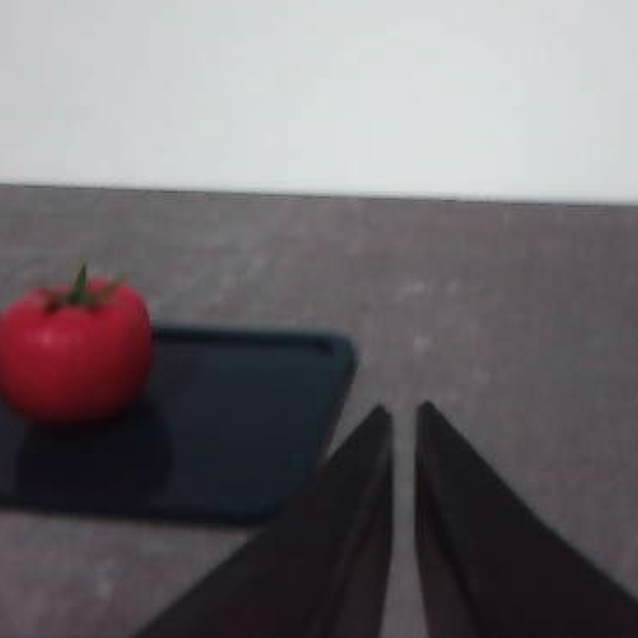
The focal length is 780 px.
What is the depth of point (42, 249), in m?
0.63
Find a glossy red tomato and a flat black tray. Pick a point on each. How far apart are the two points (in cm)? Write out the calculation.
Glossy red tomato: at (70, 345), depth ≈ 37.8 cm
Flat black tray: at (232, 428), depth ≈ 40.4 cm
Offset across the image ≈ 8.5 cm
Depth offset = 40.4 - 37.8 = 2.6 cm
Distance = sqrt(offset across the image^2 + depth offset^2) = sqrt(8.5^2 + 2.6^2) = 8.9 cm
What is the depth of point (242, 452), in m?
0.39
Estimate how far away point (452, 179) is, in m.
0.73
